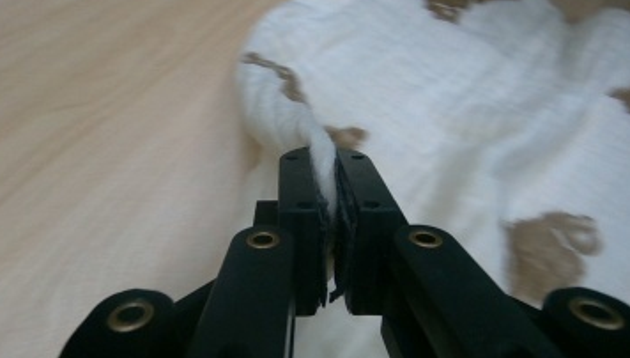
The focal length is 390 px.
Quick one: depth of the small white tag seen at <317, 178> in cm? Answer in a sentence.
I don't see any small white tag in this image.
